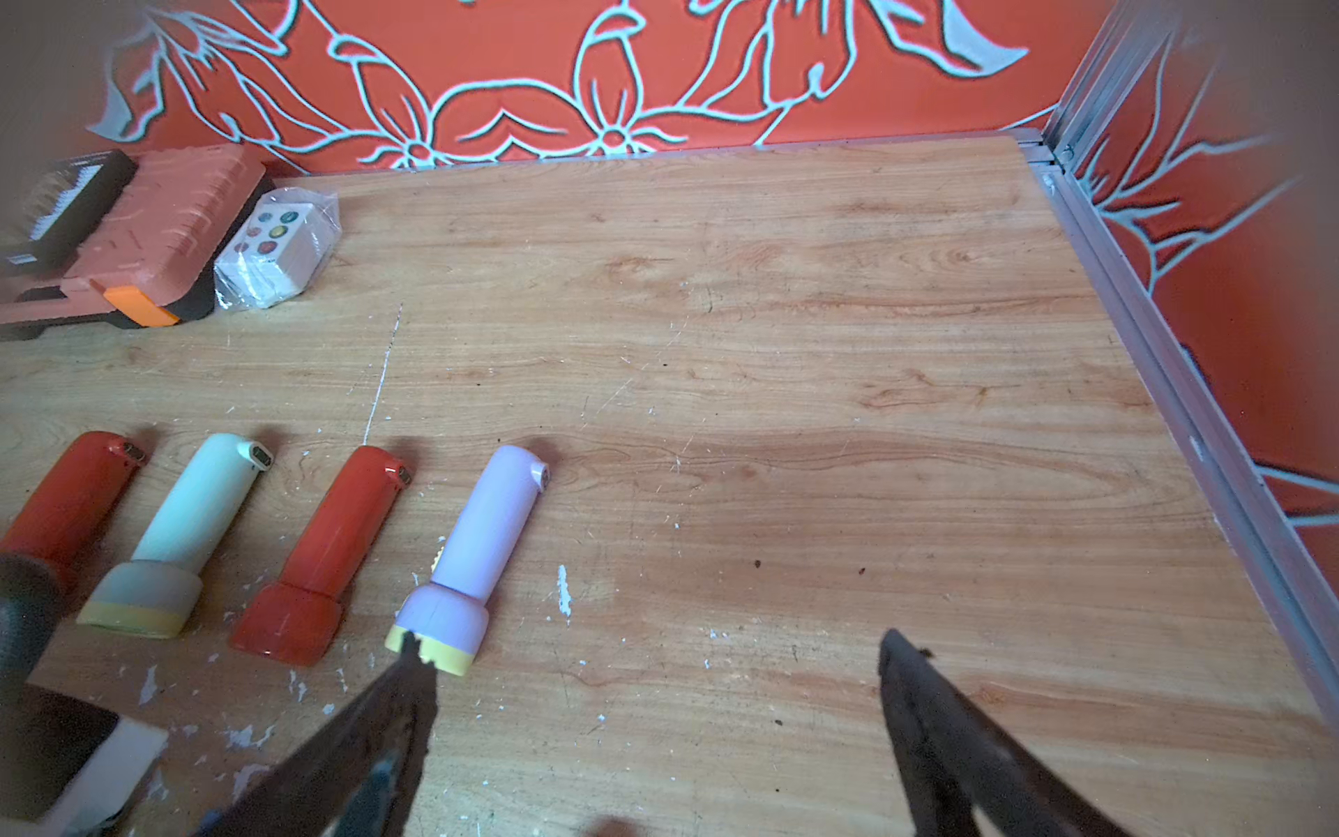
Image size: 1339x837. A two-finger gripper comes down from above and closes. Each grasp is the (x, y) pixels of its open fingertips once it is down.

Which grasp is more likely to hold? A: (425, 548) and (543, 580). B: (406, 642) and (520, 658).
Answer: A

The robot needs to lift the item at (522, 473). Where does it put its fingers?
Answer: [[439, 541], [534, 586]]

